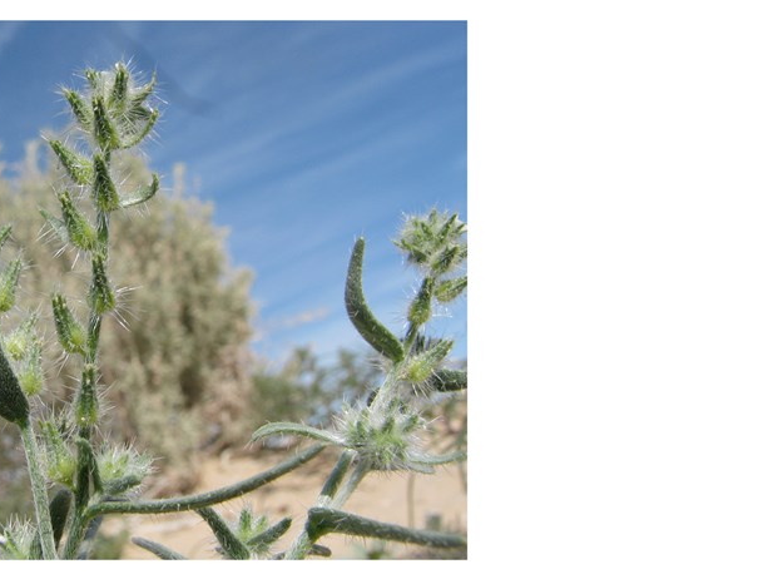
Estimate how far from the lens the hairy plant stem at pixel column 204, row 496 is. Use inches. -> 6.7 in.
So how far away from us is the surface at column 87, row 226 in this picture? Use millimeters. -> 178 mm.
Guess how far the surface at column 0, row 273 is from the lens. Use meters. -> 0.181 m.
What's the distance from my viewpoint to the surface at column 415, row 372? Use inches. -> 7.3 in.
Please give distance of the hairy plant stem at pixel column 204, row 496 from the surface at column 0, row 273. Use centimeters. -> 4.2 cm.
